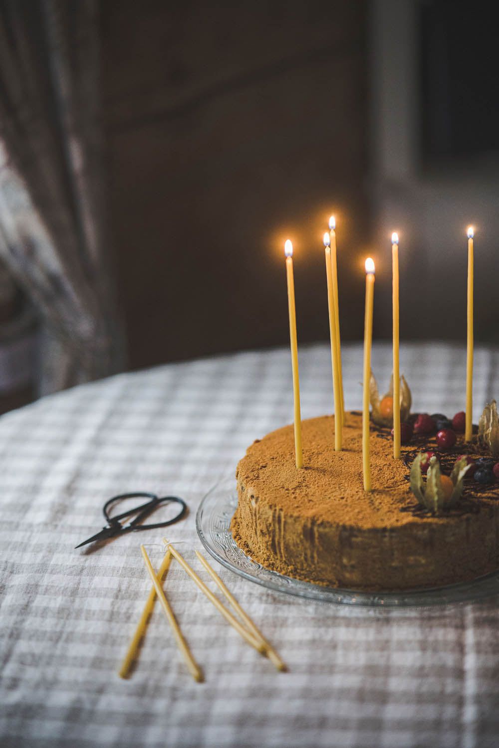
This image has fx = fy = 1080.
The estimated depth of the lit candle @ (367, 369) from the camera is seventy-six centimetres.
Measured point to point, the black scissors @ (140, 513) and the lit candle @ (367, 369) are twenty-three centimetres apart.
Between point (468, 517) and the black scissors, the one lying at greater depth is the black scissors.
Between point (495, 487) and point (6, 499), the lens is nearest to point (495, 487).
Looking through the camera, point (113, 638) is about seventy-two centimetres away.
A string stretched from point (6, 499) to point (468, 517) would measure thirty-nine centimetres.
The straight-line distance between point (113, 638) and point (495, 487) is twenty-nine centimetres.
